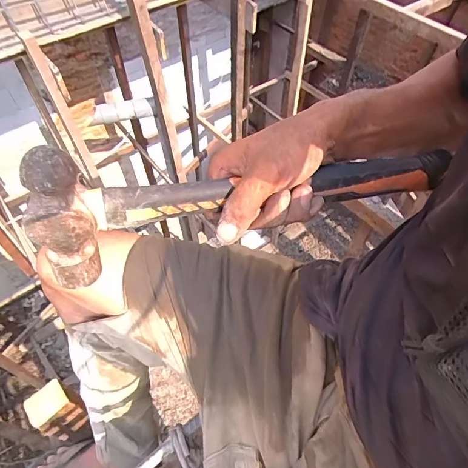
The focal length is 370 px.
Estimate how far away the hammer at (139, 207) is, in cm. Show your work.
Edges: (18, 172), (445, 174)
Real size across the view ≈ 34.5 cm
Size in the image = sqrt((445 - 18)^2 + (174 - 172)^2) = 427 px
Depth = focal length * real size / size in the image = 370 * 34.5 / 427 = 29.9 cm
